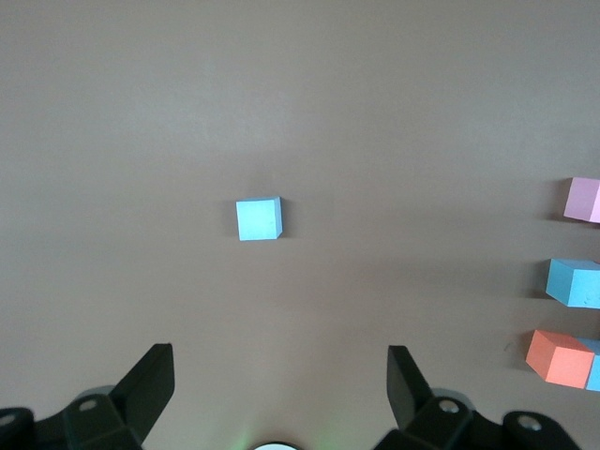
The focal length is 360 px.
If the red block at 561,360 is handed over to where the light blue block at 259,215 sits, which way does it travel in the image, left or right? Return JSON. -> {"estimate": "left"}
If the pink block at 584,194 were shoved sideways into the light blue block at 259,215, which side of the pink block at 584,194 would take the hit, left or right, as the camera sees it? Return JSON. -> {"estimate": "left"}
Reading the photo row by row from the top, which of the light blue block at 259,215 or the red block at 561,360 would you reach first? Return JSON. -> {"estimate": "the light blue block"}
